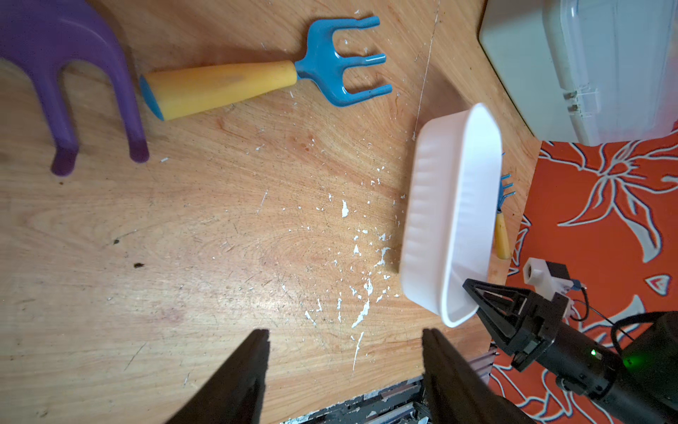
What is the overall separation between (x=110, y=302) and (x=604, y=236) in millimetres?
936

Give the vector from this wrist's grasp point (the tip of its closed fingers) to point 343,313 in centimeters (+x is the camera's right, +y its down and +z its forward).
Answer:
(0.1, 7.4, 19.6)

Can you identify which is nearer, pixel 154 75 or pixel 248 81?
pixel 154 75

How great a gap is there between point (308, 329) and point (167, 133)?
217 mm

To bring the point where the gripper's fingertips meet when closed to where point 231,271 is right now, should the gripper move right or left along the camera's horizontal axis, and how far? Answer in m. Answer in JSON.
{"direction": "left", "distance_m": 0.095}

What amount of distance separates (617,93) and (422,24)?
35.9cm

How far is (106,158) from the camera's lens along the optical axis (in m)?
0.146

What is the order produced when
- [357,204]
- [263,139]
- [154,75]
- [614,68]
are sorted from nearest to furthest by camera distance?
[154,75], [263,139], [357,204], [614,68]

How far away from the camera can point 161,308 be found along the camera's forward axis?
0.574ft

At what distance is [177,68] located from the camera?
0.529ft

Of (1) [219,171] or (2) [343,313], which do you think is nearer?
(1) [219,171]

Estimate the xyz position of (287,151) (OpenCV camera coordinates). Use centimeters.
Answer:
(-5.0, -4.6, 21.7)

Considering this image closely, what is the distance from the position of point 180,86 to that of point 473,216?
1.299 feet

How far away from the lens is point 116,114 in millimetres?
146

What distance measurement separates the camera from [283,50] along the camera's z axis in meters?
0.201

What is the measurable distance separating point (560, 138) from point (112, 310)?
0.807 metres

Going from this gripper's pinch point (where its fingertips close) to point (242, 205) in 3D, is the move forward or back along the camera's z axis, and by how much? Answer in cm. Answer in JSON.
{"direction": "forward", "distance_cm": 10.4}

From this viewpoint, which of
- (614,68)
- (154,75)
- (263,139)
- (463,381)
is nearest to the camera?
(463,381)

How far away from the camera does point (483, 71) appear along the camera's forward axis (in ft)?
1.340

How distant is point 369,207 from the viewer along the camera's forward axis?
290 mm

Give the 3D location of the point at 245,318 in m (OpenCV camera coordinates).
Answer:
(-0.088, 0.097, 0.215)

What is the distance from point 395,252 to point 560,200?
0.656 meters

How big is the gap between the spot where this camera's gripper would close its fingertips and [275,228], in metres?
0.143

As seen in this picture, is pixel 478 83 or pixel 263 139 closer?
pixel 263 139

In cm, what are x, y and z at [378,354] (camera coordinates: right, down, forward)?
(5.2, 20.4, 34.7)

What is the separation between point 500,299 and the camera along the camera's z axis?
354 millimetres

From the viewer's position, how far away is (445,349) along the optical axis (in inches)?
3.14
